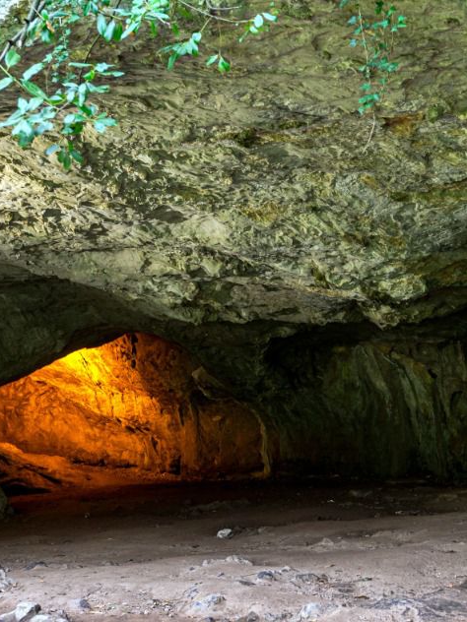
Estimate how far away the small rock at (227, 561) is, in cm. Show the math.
Opposite edges: (201, 563), (252, 562)
Real span ~ 34.2 cm
Span in pixels = sqrt((252 - 201)**2 + (563 - 562)**2) = 51 px
Focal length ~ 980 px
Distance from the camera = focal length * real span / span in pixels = 980 * 34.2 / 51 = 657.2 cm
